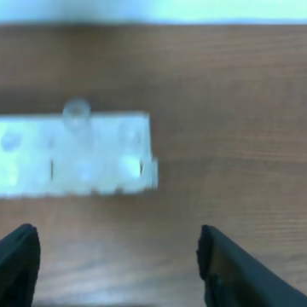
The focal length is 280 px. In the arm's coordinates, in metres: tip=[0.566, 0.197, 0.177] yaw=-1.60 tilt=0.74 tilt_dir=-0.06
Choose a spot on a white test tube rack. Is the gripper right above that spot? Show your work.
White test tube rack: at (24, 158)
Where the gripper would land: (113, 231)
Gap right in the image ≈ -0.069 m
Gap up in the image ≈ 0.053 m
Image right, in the arm's axes = (cos(yaw), sin(yaw)) = (cos(-1.60), sin(-1.60)) = (-0.029, -1.000)
Image up, in the arm's axes = (-sin(yaw), cos(yaw)) = (1.000, -0.029)
Move = gap right × image right + gap up × image up = -0.069 × (-0.029, -1.000) + 0.053 × (1.000, -0.029) = (0.055, 0.067) m
New position = tip + move = (0.566, 0.197) + (0.055, 0.067) = (0.621, 0.264) m
Length of the move = √(0.055² + 0.067²) = 0.087 m
Lined up (within 0.02 m)? 0.087 ≥ 0.02, so no
